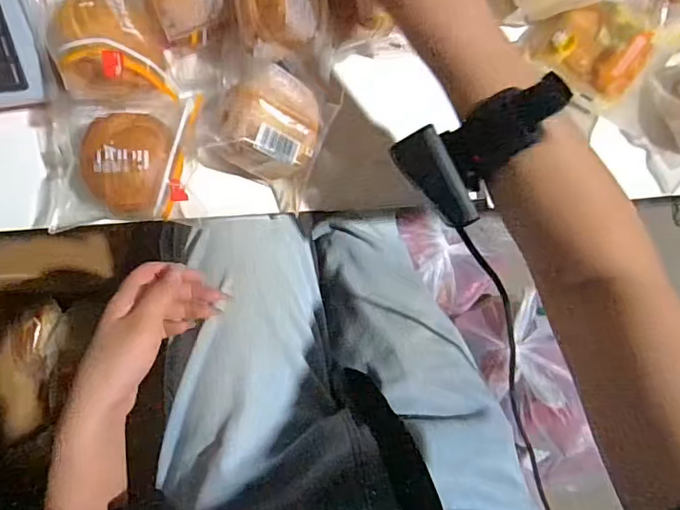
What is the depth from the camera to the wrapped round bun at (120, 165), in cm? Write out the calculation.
Edge pixels: (46, 160), (189, 160)
Actual size parallel to the image plane ≈ 11.1 cm
Size in the image = 189 - 46 = 143 px
Focal length ≈ 530 px
Distance = focal length * actual size / size in the image = 530 * 11.1 / 143 = 41.1 cm
